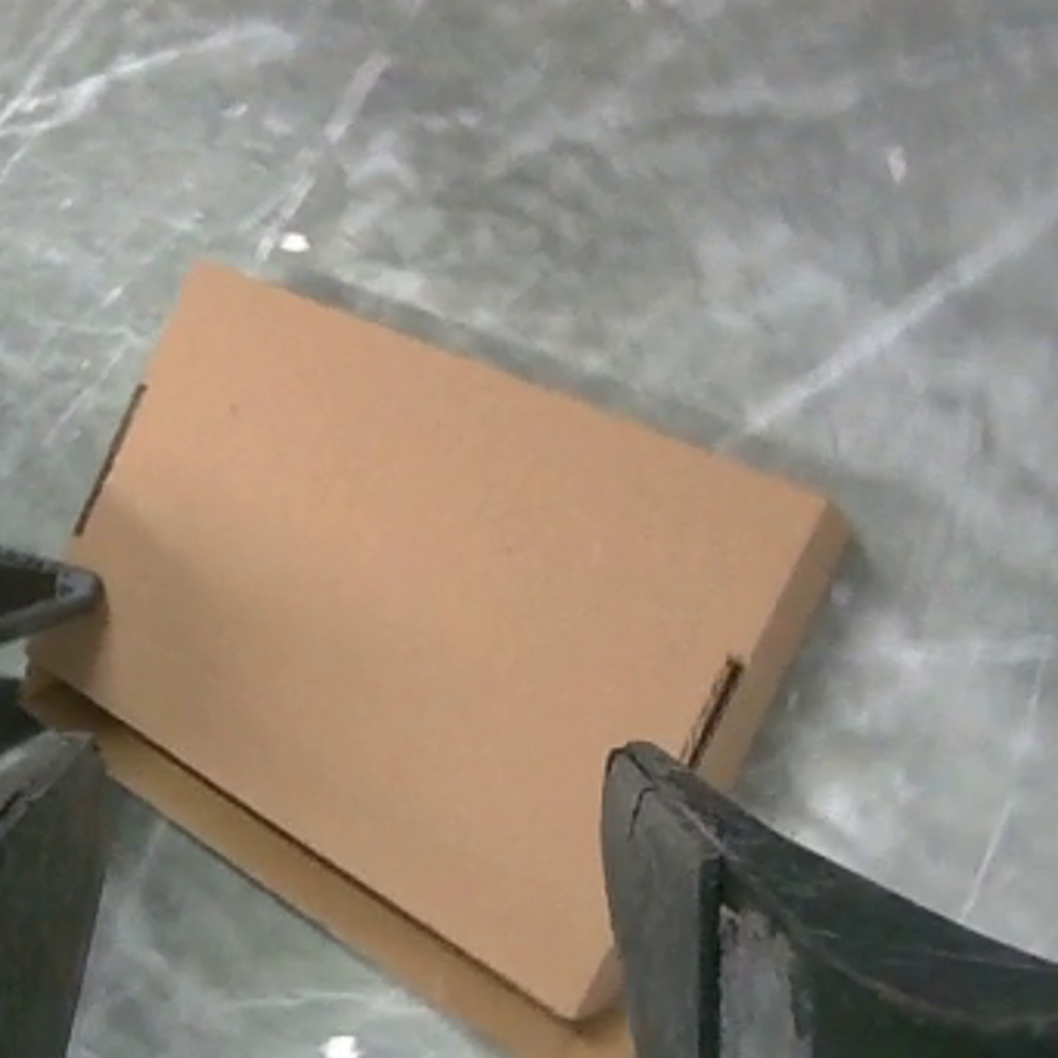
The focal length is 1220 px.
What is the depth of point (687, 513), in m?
0.280
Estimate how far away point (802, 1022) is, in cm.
7.6
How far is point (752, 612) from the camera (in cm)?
27.0
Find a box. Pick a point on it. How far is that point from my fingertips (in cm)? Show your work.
Where the fingertips would meet: pixel (376, 749), depth ~ 14.9 cm
Box: pixel (411, 581), depth ~ 31.1 cm
Forward = object depth - fingertip depth = 31.1 - 14.9 = 16.2 cm
Right of the fingertips ~ 0.5 cm
Down from the fingertips ~ -2.4 cm
Distance = sqrt(forward**2 + right**2 + down**2) = sqrt(16.2**2 + 0.5**2 + (-2.4)**2) = 16.4 cm
